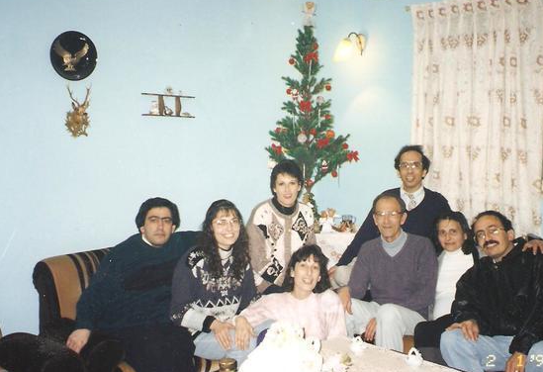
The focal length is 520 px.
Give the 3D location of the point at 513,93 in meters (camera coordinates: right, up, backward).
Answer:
(1.62, 0.62, -3.44)

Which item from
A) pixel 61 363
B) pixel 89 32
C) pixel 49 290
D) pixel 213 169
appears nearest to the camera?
pixel 61 363

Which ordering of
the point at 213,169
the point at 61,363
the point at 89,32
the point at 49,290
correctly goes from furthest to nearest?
the point at 213,169, the point at 89,32, the point at 49,290, the point at 61,363

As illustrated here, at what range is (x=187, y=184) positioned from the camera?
12.8ft

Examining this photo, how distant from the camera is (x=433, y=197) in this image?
3219 millimetres

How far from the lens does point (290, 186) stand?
9.90ft

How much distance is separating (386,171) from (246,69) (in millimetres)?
1454

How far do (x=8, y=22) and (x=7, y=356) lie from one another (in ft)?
5.82

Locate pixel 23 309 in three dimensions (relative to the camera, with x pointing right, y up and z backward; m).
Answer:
(-1.45, -0.72, -3.07)

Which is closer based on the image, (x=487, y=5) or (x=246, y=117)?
(x=487, y=5)

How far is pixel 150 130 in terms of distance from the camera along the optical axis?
363 cm

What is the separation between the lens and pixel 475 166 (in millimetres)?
3664

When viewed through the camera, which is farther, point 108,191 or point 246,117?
point 246,117

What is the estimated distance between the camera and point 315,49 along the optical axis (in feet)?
14.8

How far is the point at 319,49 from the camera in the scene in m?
4.81

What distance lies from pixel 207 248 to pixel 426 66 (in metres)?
2.32

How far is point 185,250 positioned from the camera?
2897 mm

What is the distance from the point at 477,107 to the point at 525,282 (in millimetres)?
1555

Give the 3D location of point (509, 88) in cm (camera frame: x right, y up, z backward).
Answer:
(160, 65, -345)

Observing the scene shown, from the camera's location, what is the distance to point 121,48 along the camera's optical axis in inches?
135

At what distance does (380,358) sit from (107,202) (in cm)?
211

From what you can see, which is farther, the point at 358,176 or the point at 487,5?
the point at 358,176

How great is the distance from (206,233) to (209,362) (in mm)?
661
